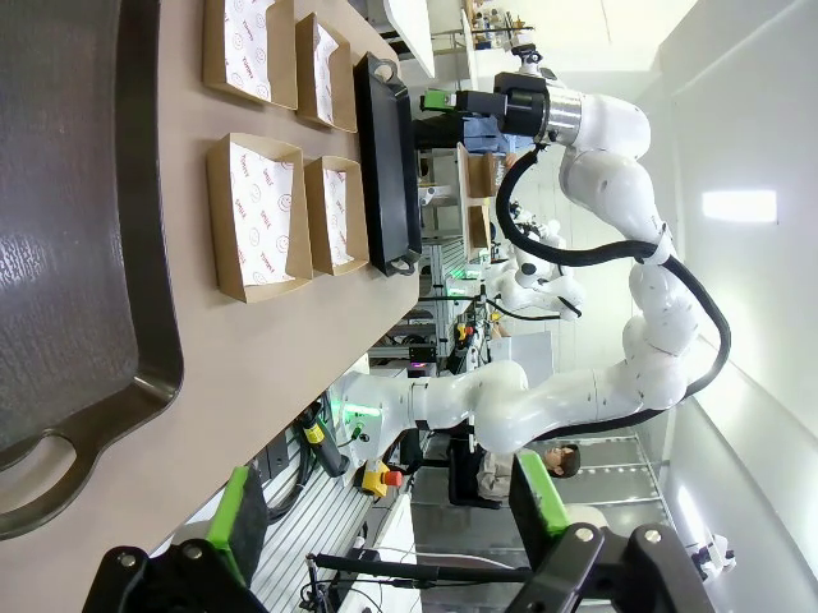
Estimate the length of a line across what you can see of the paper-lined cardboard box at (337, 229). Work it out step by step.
Physical size ≈ 16.0 cm
Endpoints: (331, 157), (342, 274)
Size in the image = √((342 − 331)² + (274 − 157)²) = 118 px
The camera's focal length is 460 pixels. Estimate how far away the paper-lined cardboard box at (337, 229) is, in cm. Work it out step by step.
Depth = focal length × physical size ÷ size in the image = 460 × 16.0 ÷ 118 = 62.4 cm
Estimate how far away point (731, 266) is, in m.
2.699
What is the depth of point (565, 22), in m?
3.746
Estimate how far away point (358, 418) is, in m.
0.977
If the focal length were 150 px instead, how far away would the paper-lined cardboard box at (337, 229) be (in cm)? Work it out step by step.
Depth = focal length × physical size ÷ size in the image = 150 × 16.0 ÷ 118 = 20.3 cm
